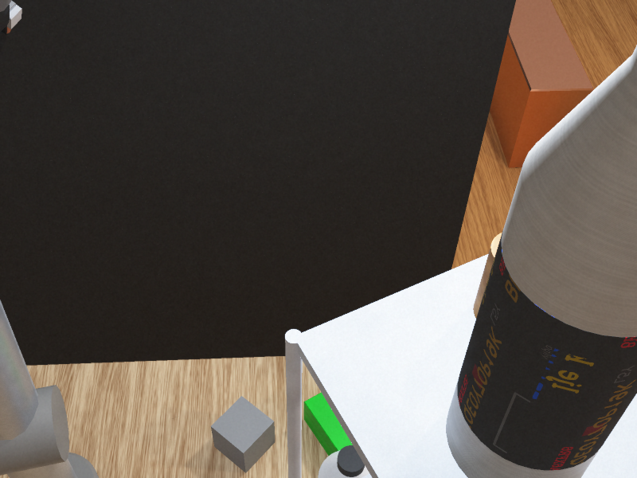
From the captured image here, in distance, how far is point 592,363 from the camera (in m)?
0.284

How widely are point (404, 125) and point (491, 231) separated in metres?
1.071

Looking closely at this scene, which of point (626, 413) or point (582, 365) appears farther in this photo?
point (626, 413)

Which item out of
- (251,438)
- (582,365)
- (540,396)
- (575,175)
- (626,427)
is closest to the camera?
(575,175)

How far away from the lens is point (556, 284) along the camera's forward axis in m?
0.265

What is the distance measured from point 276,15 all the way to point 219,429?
1.801 feet

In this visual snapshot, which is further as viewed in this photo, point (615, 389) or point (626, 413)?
point (626, 413)

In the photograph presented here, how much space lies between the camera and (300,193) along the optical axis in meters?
1.275

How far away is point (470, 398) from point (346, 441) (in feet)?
1.991

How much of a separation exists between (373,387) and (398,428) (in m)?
0.028

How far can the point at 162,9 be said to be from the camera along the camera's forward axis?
1001 millimetres

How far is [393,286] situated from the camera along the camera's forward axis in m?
1.482

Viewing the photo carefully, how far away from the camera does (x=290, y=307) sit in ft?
4.972

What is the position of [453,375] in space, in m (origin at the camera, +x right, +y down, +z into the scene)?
(0.078, 0.078, 0.432)

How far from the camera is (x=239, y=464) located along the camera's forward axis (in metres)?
0.952

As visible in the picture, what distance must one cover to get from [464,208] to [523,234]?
1071mm

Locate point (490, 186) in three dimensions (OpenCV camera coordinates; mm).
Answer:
(523, -159, 2293)

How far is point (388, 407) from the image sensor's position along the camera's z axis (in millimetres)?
417

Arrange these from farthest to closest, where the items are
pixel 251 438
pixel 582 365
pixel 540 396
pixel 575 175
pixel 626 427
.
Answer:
pixel 251 438
pixel 626 427
pixel 540 396
pixel 582 365
pixel 575 175

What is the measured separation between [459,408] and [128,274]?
44.05 inches

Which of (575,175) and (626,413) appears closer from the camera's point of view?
(575,175)

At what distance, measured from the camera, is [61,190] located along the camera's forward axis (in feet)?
4.059

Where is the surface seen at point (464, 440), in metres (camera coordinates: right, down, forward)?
(0.073, 0.101, 0.377)
